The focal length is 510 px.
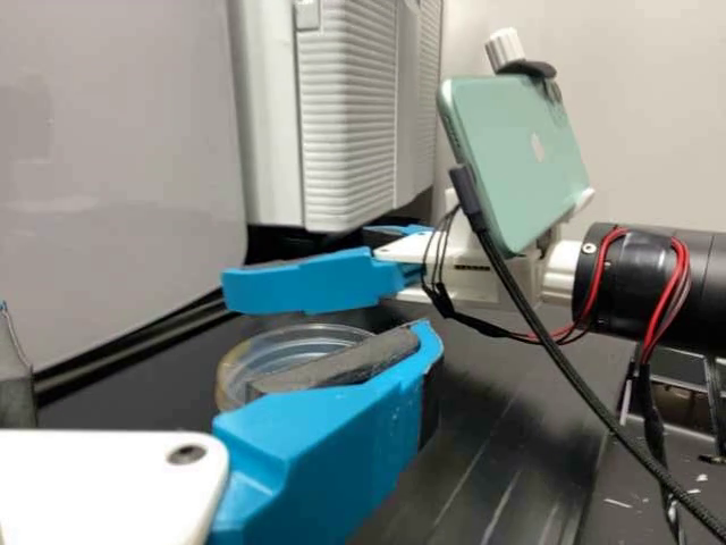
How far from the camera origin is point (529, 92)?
25.3cm

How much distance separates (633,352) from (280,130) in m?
0.314

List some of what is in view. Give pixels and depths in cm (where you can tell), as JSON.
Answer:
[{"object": "phone", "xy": [516, 158], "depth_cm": 22.5}, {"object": "round dish", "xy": [241, 361]}]

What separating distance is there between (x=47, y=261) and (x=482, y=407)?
253mm

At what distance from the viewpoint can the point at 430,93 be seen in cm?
64.6

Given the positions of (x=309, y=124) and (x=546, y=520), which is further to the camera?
(x=309, y=124)

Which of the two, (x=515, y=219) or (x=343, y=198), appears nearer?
(x=515, y=219)

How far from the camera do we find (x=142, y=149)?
33.1cm

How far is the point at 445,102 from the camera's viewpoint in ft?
0.632

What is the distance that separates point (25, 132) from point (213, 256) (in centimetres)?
15.6

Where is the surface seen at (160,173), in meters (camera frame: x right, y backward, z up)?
(-0.134, -0.345, 0.064)

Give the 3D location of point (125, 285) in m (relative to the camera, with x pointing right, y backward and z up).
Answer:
(-0.152, -0.333, -0.011)

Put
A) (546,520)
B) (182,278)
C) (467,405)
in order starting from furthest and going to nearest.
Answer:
(182,278), (467,405), (546,520)

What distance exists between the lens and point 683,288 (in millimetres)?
216

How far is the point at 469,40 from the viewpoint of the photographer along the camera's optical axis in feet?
2.214

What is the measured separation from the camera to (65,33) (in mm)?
279

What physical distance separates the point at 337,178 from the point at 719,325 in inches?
11.64

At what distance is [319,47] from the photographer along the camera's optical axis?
0.396 metres
